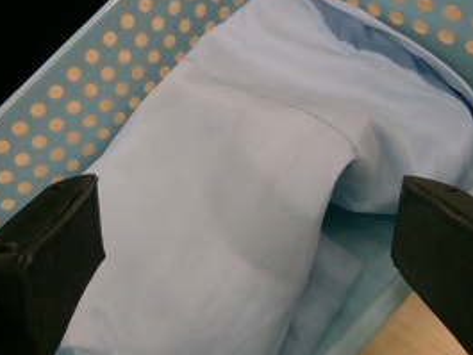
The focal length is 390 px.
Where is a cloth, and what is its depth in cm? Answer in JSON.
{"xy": [234, 177], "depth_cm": 14.6}
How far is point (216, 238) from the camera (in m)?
0.14
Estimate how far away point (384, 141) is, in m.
0.14
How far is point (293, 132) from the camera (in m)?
0.14
